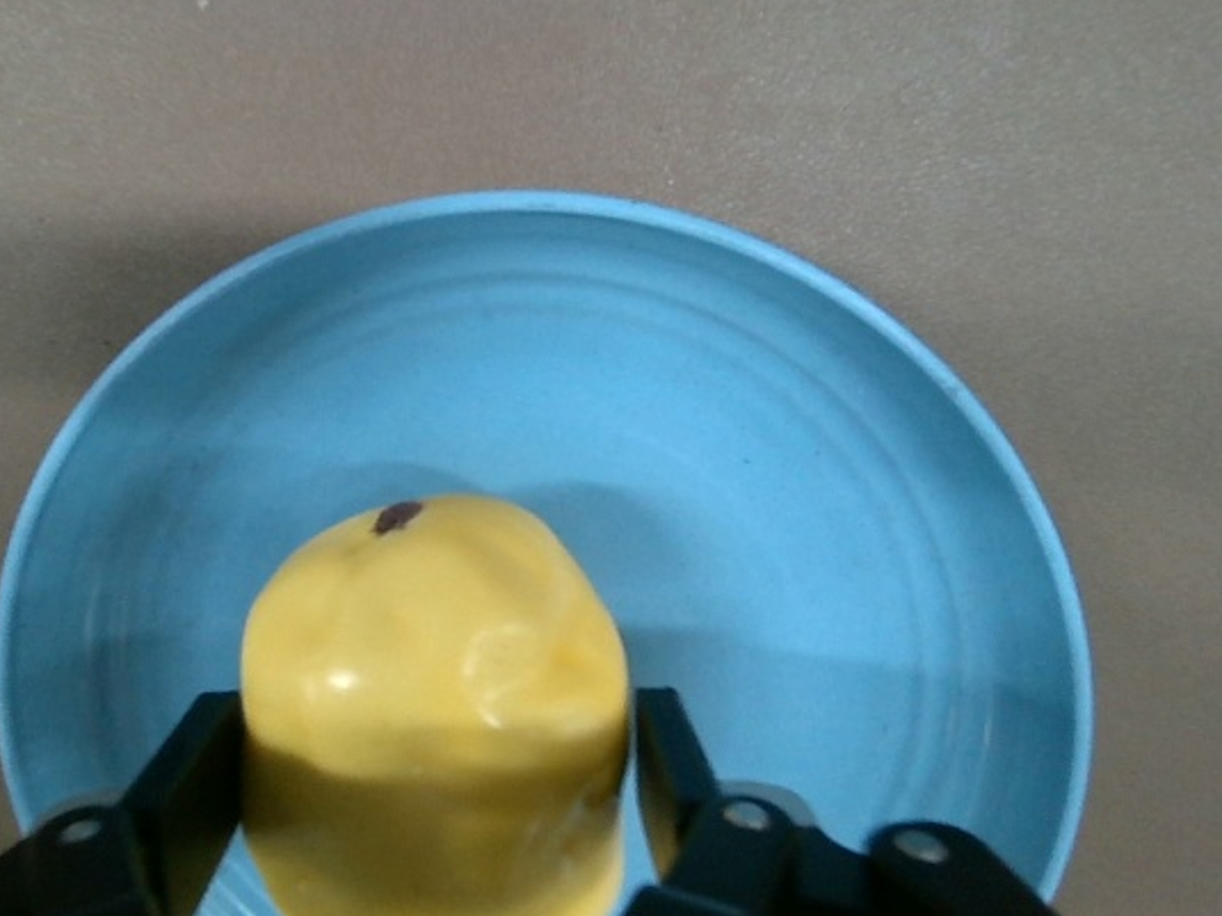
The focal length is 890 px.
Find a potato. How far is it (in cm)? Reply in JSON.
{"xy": [437, 709], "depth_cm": 12.5}
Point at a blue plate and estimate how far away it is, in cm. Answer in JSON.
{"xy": [677, 435], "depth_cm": 16.2}
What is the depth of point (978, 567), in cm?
15.2
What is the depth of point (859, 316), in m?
0.138
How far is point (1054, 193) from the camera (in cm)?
15.6
